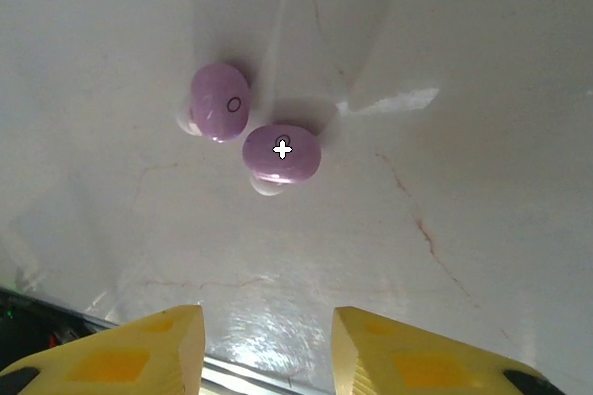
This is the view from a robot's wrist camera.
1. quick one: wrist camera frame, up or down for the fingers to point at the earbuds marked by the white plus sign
Up
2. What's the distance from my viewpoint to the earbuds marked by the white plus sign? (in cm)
About 10.6 cm
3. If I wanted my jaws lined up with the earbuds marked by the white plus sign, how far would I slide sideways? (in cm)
Right: 0.4 cm
